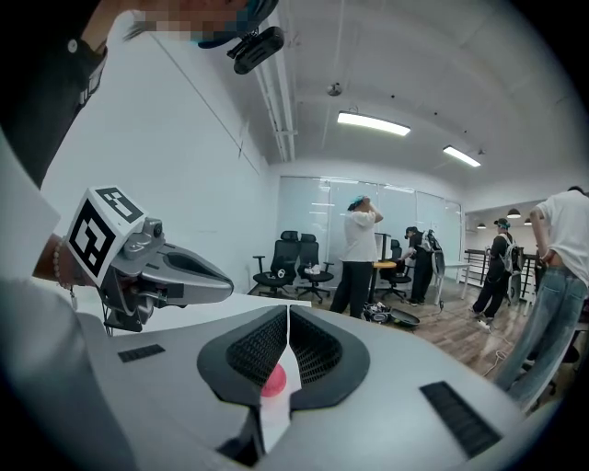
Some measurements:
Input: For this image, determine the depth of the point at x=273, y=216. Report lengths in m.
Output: 2.65 metres
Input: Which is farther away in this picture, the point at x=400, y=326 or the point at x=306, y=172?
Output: the point at x=306, y=172
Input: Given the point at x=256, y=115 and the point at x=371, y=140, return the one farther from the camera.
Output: the point at x=371, y=140
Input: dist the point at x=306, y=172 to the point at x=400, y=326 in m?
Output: 2.95 metres
